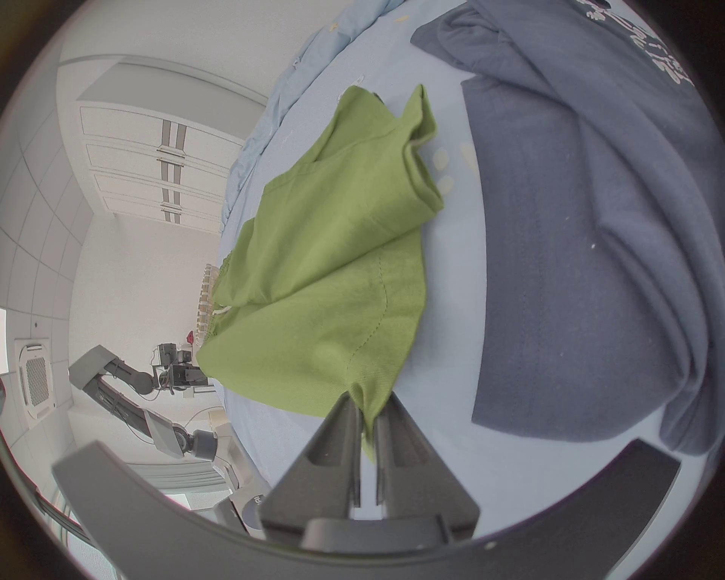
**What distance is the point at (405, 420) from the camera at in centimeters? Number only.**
6.2

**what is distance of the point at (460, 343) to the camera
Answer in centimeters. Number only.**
7.8

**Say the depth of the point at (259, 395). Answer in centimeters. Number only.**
16.7

